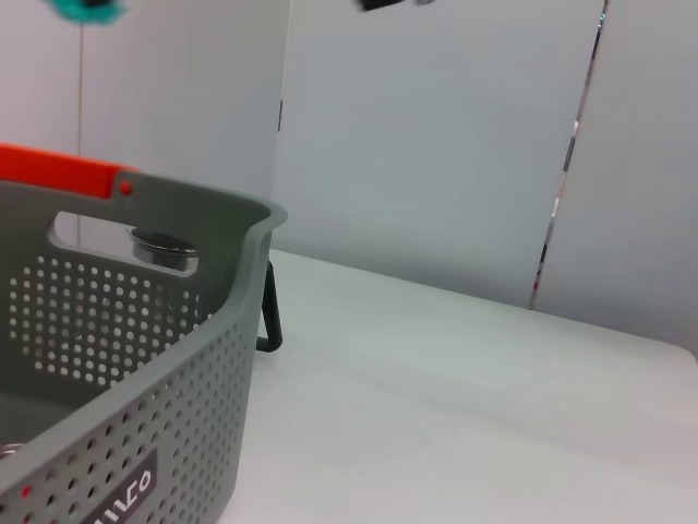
What's the distance to the point at (x=199, y=98) from the camera position in meters?
0.734 m
The point at (x=80, y=257) closer than 0.2 m to the lens?
no
From the camera, how far is the point at (x=226, y=204) in meters?
0.413 m
Is the distance from the camera to the point at (x=398, y=296) smaller than the distance from the camera to the point at (x=239, y=501)?
no
How far is the point at (x=398, y=296) located from the point at (x=239, y=501) in meters?
0.439 m
Distance of the point at (x=436, y=211) from the lens in meters?
0.907 m
What is the direct line distance between the point at (x=586, y=381) and the point at (x=80, y=257) in meters?
0.492 m
Between the point at (x=436, y=211) and the point at (x=199, y=98), how far is it in meters?
0.352 m
